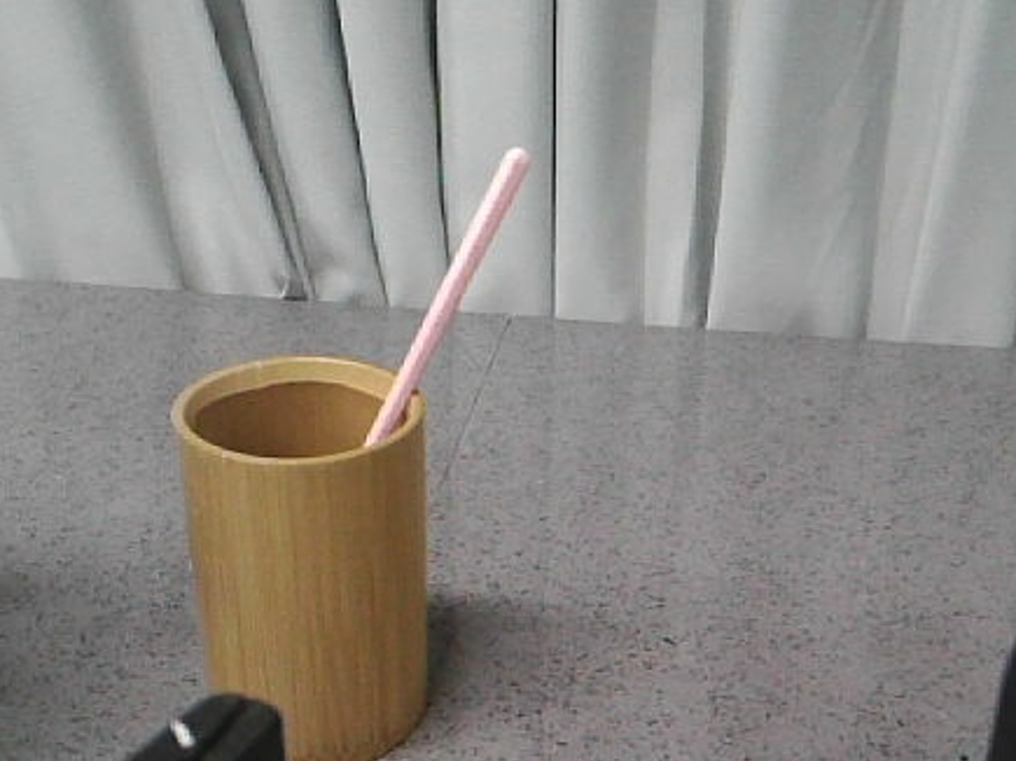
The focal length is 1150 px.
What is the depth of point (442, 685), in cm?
46.6
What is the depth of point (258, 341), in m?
0.76
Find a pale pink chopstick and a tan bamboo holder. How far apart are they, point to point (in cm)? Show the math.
Pale pink chopstick: pixel (491, 211), depth ≈ 35.5 cm
Tan bamboo holder: pixel (304, 517), depth ≈ 36.7 cm
Gap across the image ≈ 11.3 cm
Depth gap = 36.7 − 35.5 = 1.2 cm
Total distance = √(gap across the image² + depth gap²) = √(11.3² + 1.2²) = 11.4 cm
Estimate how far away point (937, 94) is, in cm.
73.2
